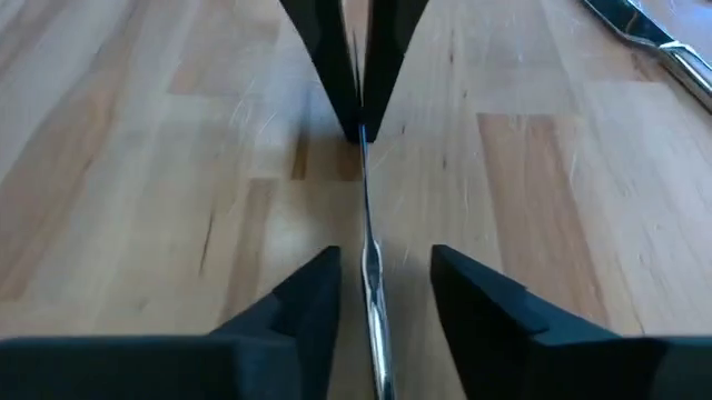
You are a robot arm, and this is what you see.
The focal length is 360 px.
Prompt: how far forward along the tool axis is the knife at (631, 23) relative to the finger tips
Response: about 3.7 in

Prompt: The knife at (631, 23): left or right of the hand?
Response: right

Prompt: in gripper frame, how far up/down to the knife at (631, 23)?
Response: up: 3.0 in

